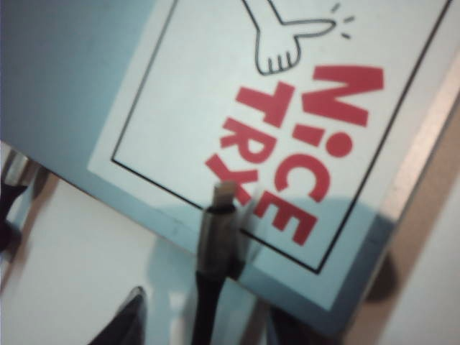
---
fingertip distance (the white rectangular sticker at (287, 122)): 5.7 centimeters.
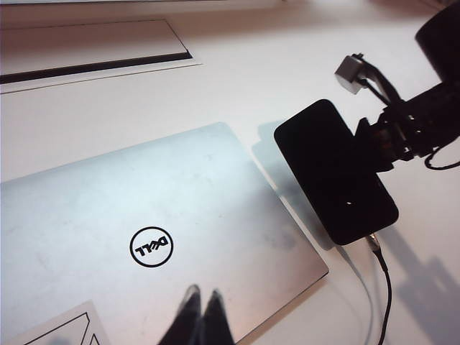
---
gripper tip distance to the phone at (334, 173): 30.6 centimeters.
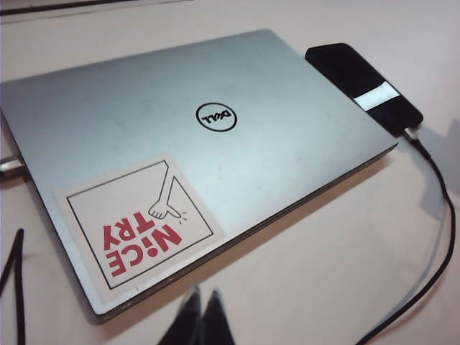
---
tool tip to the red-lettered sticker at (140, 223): 14.9 centimeters.
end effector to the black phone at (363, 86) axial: 35.3 centimeters.
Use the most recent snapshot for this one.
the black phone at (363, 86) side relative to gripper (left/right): Right.
